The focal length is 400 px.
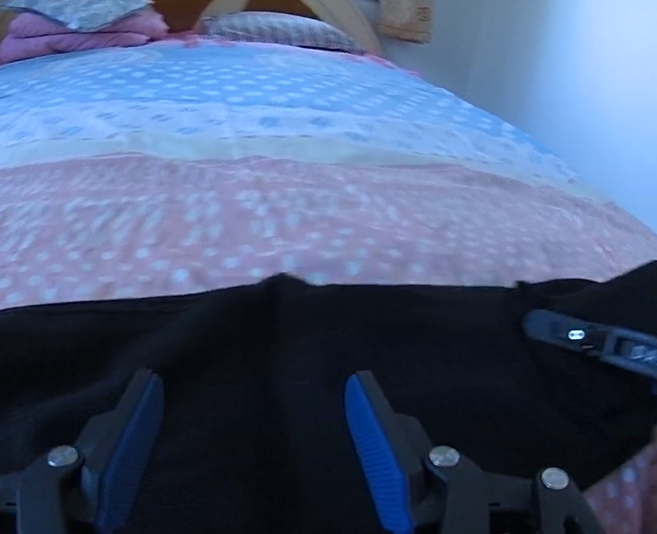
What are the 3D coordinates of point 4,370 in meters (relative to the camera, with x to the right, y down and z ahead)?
(-0.136, 0.045, 0.125)

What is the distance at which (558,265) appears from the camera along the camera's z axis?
32.1cm

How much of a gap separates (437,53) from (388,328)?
2092mm

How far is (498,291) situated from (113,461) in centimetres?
23.9

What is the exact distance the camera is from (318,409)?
6.21 inches

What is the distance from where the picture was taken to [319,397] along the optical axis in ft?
0.53

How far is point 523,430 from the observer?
158 mm

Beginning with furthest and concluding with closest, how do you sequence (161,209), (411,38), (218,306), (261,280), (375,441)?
(411,38) → (161,209) → (261,280) → (218,306) → (375,441)

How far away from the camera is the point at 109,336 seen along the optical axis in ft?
0.53

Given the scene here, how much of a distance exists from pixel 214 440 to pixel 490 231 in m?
0.29

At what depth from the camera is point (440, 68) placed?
1.91 meters

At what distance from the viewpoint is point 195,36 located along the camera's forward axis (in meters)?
1.18

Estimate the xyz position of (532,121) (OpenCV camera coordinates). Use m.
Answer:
(1.034, -0.699, 1.689)

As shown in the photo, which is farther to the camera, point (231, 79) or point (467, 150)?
point (231, 79)

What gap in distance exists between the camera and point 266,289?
0.21 m

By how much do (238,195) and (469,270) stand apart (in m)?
0.19

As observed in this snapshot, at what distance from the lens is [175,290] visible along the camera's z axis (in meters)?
0.21

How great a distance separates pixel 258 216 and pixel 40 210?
17.2 cm

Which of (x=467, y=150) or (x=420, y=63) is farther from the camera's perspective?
(x=420, y=63)

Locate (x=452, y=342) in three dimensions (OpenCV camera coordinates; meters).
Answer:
(0.065, 0.038, 0.199)

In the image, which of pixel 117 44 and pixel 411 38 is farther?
pixel 411 38

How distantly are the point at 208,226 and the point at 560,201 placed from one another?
469 mm

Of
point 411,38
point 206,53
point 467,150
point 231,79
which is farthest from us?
point 411,38
